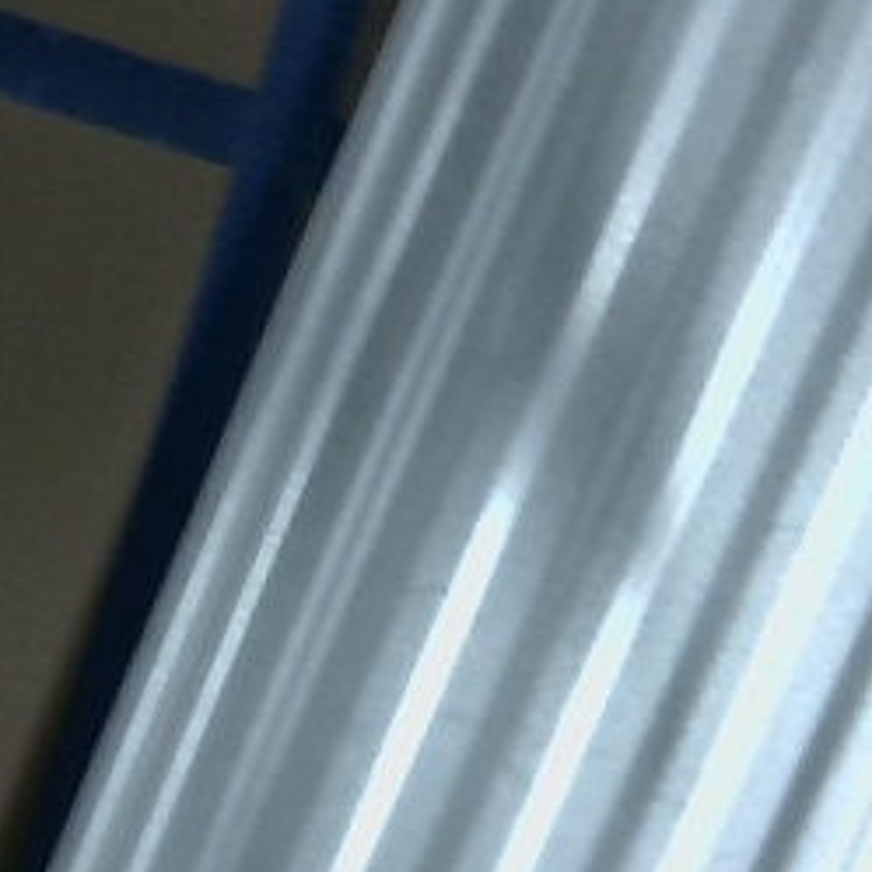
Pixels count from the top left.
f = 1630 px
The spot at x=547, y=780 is 0cm above the table.
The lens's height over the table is 20cm.
